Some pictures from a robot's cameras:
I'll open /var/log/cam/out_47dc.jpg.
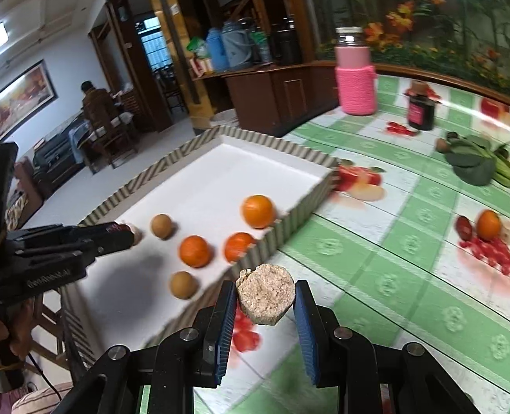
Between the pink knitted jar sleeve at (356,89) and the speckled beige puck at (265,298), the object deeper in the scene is the pink knitted jar sleeve.
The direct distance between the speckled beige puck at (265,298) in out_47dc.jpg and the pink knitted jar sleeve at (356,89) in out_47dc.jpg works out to 17.5 inches.
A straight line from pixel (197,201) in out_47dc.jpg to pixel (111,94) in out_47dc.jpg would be 188.9 inches long.
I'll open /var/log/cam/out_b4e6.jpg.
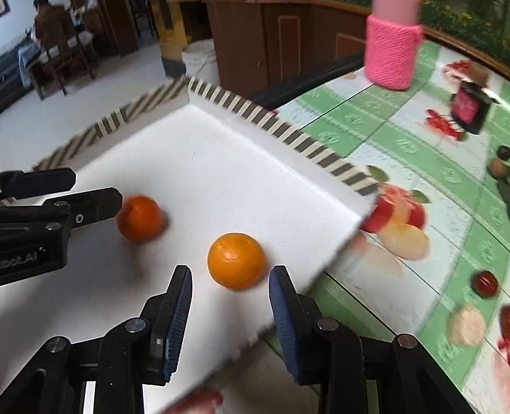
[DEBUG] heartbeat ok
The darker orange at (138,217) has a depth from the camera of 6.6 inches.
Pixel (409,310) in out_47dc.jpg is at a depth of 5.8 inches.
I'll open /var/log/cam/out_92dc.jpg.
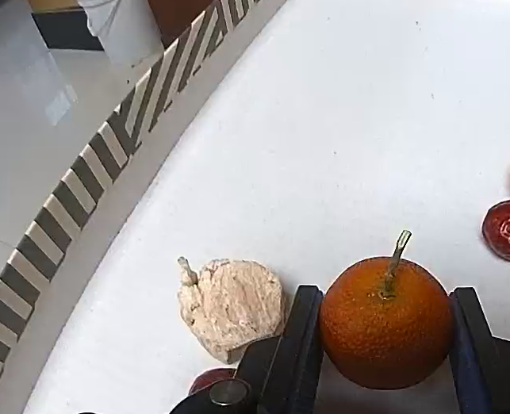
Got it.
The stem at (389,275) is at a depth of 3.9 inches.
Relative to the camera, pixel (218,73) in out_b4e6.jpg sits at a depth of 63.9 inches.
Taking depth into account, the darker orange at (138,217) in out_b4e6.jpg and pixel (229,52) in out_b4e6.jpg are 59.5 inches apart.
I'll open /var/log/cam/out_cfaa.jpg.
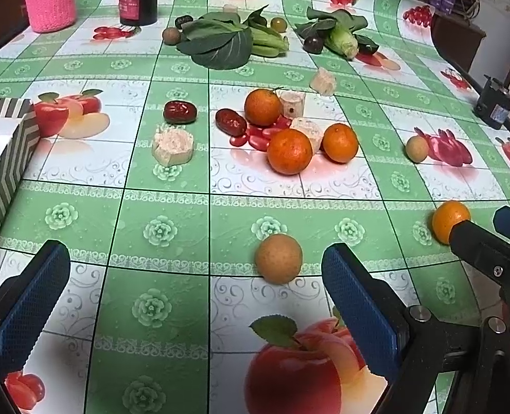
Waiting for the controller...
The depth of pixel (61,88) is 10.1 inches.
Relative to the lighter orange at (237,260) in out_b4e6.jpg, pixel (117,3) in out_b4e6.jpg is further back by 84.5 inches.
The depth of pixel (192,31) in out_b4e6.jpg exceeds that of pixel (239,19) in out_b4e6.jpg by 18.2 inches.
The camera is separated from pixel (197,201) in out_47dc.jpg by 12.1 inches.
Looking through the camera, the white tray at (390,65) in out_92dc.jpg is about 7.9 inches away.
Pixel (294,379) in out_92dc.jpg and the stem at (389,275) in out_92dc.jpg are 1.2 inches apart.
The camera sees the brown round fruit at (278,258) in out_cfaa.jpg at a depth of 6.6 inches.
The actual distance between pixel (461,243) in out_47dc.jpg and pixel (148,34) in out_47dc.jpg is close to 206.4 inches.
